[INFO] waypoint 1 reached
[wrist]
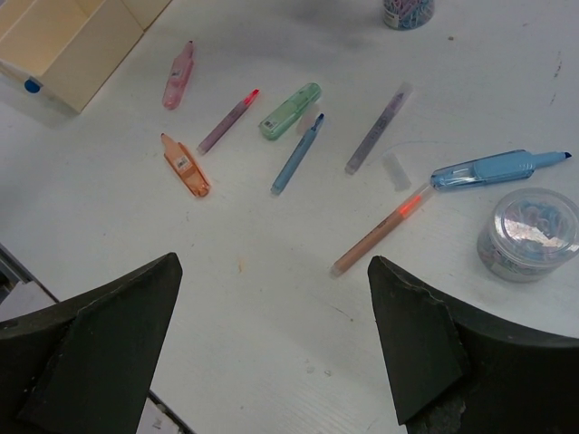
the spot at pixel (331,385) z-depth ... 29.2 cm
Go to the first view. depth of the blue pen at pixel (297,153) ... 38.3 cm
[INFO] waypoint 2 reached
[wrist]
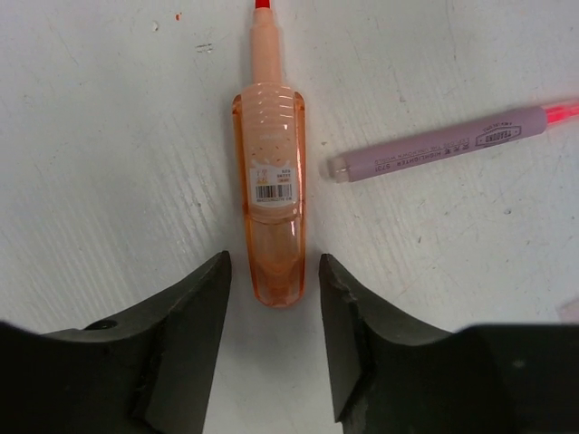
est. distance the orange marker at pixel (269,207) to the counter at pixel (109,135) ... 7.0 cm
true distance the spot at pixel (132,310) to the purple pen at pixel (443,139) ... 11.9 cm
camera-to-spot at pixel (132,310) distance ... 8.7 cm
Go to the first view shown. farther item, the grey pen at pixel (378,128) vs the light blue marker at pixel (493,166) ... The grey pen
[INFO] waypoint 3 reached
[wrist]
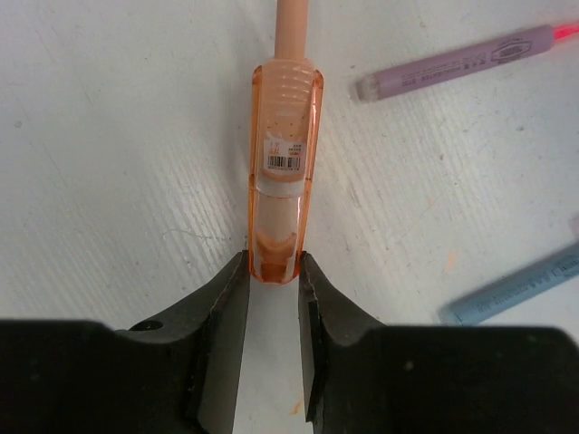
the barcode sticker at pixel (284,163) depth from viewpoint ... 13.1 cm
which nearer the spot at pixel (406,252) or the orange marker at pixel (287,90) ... The orange marker at pixel (287,90)
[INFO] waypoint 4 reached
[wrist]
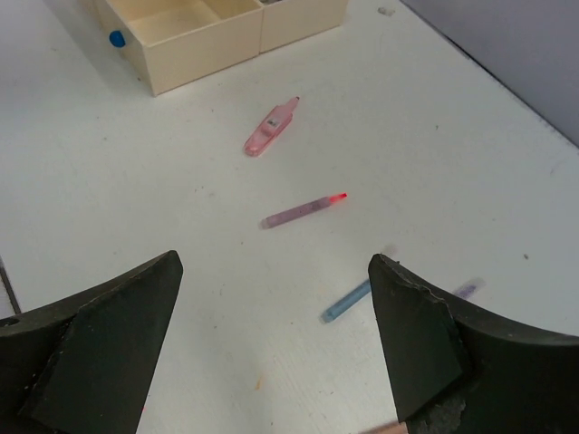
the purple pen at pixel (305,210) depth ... 39.5 cm
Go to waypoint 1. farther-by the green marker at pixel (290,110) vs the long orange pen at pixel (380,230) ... 7.8 cm
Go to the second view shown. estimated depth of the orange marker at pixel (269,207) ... 13.2 cm
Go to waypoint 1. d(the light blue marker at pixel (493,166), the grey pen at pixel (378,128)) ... 11.6 cm
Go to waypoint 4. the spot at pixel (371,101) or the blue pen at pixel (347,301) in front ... The blue pen at pixel (347,301)
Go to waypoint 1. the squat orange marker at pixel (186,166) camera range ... 41.1 cm
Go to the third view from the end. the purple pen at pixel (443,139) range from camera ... 13.3 cm
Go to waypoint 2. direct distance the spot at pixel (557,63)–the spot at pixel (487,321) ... 10.8 cm
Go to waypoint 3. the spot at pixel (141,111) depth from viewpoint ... 15.4 cm
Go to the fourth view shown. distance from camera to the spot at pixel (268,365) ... 31.7 cm
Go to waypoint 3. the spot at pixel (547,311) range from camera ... 17.6 cm
